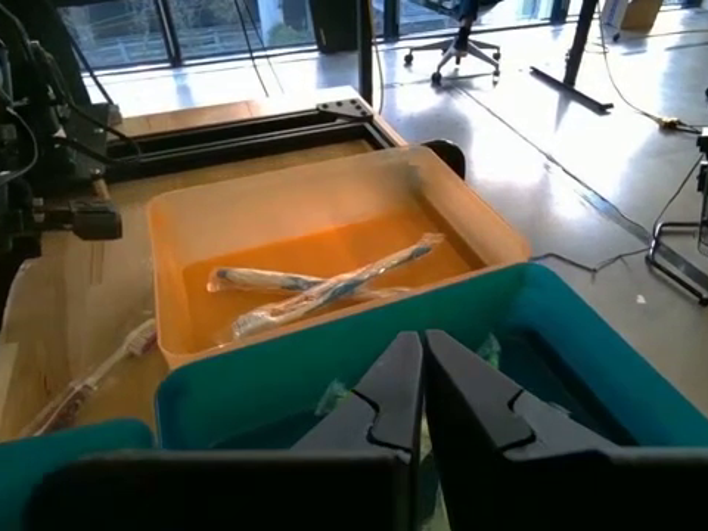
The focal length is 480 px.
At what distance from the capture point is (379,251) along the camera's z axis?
436 millimetres

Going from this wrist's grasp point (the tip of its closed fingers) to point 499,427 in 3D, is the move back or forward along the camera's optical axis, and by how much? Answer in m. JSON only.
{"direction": "back", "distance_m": 0.047}

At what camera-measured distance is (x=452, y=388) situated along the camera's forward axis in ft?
0.250

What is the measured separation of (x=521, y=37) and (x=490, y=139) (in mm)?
1846

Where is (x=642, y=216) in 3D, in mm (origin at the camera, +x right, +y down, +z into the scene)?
(1183, -203, 1872)

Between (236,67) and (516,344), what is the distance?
334.1 cm

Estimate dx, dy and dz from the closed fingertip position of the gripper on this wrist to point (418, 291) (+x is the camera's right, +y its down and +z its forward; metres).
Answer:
(0.024, -0.002, 0.197)

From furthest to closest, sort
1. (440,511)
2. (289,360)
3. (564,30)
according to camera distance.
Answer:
(564,30) > (289,360) > (440,511)

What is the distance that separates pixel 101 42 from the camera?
3183 mm

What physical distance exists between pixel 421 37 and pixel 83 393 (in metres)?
3.648

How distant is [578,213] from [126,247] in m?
1.866

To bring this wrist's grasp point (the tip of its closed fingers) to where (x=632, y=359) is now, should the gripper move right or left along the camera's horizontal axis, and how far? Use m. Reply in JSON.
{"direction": "right", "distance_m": 0.141}

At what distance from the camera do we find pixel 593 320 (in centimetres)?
28.3

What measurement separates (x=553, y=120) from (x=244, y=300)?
2655 mm

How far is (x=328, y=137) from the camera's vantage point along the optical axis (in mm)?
601

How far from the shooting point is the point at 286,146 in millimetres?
591

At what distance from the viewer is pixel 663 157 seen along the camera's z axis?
2.232 meters

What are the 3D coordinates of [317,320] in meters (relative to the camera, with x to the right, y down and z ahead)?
(-0.021, 0.033, 0.287)

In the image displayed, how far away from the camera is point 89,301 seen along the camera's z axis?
40.2 centimetres

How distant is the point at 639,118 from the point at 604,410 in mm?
2866

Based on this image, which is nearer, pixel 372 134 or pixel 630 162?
pixel 372 134

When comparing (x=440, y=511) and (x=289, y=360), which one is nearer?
(x=440, y=511)

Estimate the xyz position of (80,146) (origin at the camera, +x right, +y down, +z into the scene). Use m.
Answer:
(-0.298, -0.130, 0.534)

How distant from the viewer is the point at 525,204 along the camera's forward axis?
198.1 cm

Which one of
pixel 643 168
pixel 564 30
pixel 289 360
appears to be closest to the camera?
pixel 289 360

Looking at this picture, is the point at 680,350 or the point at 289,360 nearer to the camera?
the point at 289,360

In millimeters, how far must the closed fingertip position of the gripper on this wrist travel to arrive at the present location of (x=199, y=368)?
193
